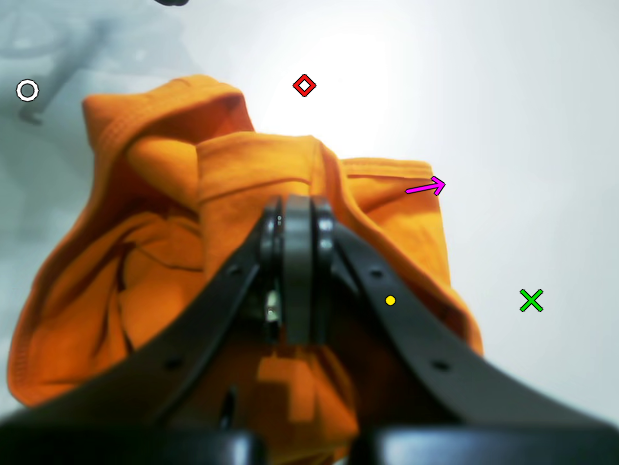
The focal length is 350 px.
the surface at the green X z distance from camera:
0.227 m
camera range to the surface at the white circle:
0.240 m
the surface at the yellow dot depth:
0.074 m
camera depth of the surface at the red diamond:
0.269 m
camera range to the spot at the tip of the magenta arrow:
0.251 m
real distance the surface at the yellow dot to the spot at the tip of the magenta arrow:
0.198 m
